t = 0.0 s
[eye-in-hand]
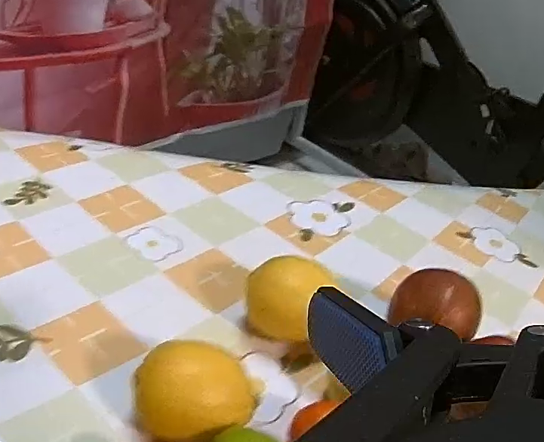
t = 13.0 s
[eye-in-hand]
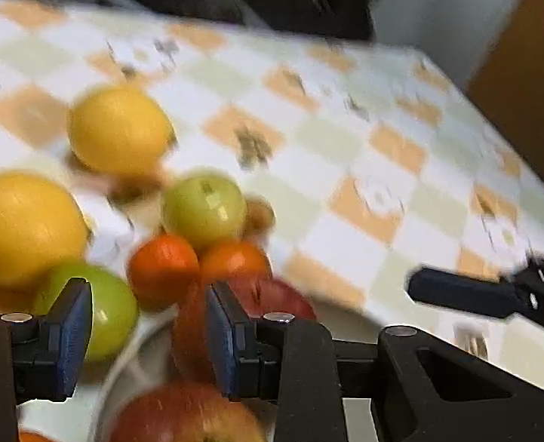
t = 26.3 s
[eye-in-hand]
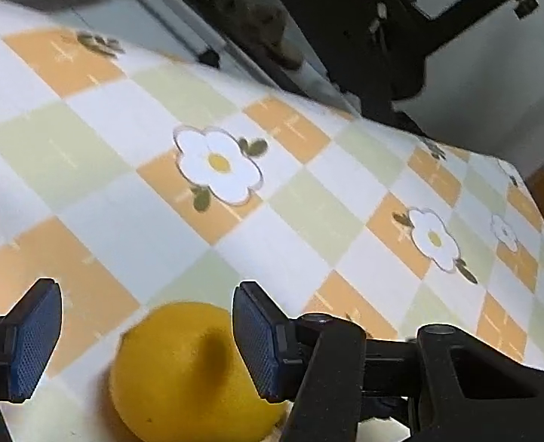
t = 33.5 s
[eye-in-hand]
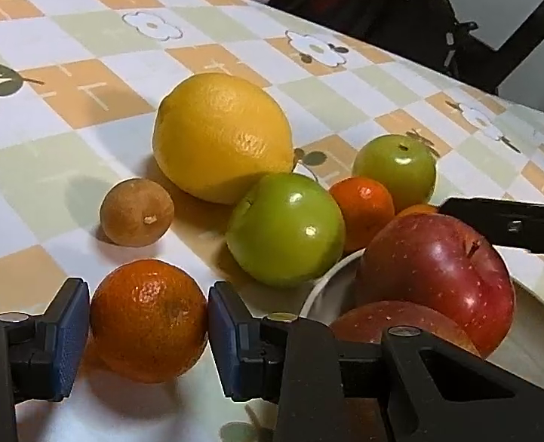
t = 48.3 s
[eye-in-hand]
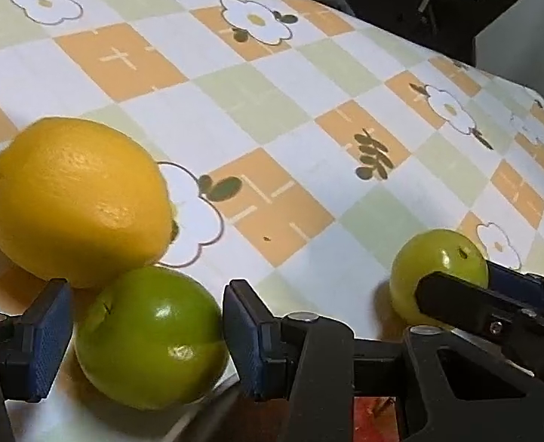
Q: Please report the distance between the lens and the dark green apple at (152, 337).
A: The camera sees the dark green apple at (152, 337) at a depth of 15.6 centimetres.
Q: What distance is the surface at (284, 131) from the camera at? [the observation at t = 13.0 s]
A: The surface at (284, 131) lies at roughly 46.1 centimetres from the camera.
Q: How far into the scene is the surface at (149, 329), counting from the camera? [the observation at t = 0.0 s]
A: The camera is separated from the surface at (149, 329) by 38.1 centimetres.
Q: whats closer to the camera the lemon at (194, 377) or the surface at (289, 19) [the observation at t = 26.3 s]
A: In the comparison between the lemon at (194, 377) and the surface at (289, 19), the closer to the camera is the lemon at (194, 377).
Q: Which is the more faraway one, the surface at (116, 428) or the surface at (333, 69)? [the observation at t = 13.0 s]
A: Comparing how far the surface at (116, 428) and the surface at (333, 69) are from the camera, the farther is the surface at (333, 69).
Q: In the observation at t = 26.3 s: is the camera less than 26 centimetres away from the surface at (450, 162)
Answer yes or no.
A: no
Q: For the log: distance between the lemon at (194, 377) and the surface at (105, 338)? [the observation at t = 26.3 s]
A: As the crow flies, the lemon at (194, 377) to the surface at (105, 338) is 6.1 centimetres.
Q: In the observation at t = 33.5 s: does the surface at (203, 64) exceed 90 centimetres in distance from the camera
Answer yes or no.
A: no
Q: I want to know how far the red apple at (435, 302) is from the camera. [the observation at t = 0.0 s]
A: The red apple at (435, 302) appears at a camera distance of 36.7 centimetres.
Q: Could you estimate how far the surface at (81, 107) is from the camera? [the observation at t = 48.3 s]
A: The estimated depth of the surface at (81, 107) from the camera is 25.4 centimetres.
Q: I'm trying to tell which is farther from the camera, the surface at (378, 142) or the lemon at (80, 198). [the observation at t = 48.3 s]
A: Between the lemon at (80, 198) and the surface at (378, 142), the one that lies farther from the camera is the surface at (378, 142).
